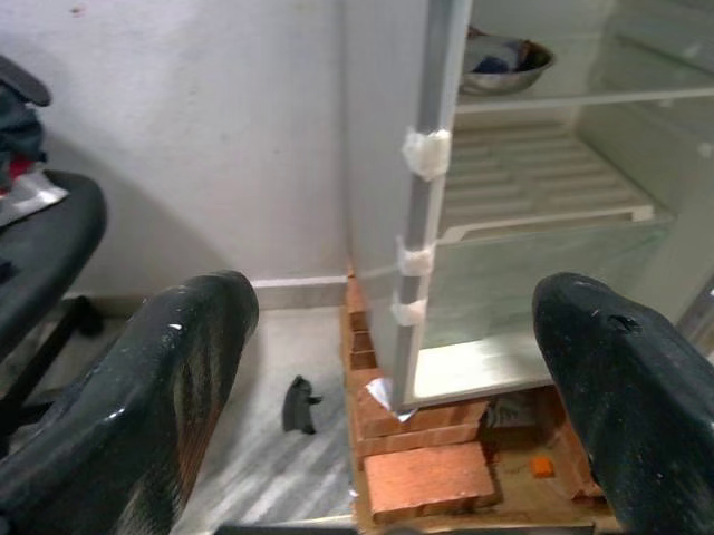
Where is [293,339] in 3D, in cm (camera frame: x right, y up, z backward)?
(-14.9, -16.1, -102.7)

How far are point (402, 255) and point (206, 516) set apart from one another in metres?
0.612

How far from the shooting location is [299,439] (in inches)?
34.04

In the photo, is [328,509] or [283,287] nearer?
[328,509]

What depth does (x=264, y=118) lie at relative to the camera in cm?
80.5

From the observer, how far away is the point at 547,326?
0.093 meters

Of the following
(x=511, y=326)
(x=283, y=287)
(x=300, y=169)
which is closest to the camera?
(x=511, y=326)

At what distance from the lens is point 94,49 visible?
2.299ft

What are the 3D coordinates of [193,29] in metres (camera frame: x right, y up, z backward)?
(-0.257, 0.370, -0.698)

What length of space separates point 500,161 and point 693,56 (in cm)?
25.5

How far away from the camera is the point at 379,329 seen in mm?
680

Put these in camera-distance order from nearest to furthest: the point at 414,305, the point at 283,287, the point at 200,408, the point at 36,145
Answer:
the point at 200,408 < the point at 414,305 < the point at 36,145 < the point at 283,287

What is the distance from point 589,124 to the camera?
0.752 m

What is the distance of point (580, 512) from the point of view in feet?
2.368

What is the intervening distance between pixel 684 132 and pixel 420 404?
0.507 metres

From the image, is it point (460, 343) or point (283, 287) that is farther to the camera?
point (283, 287)

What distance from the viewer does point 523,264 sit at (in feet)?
2.068

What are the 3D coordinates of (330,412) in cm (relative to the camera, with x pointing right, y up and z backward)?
(-5.8, -28.8, -90.3)

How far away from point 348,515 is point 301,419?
198mm

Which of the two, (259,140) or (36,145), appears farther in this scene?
(259,140)

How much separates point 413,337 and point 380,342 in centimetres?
13.9

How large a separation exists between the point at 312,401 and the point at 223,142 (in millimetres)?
532

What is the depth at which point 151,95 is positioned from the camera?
0.756 meters
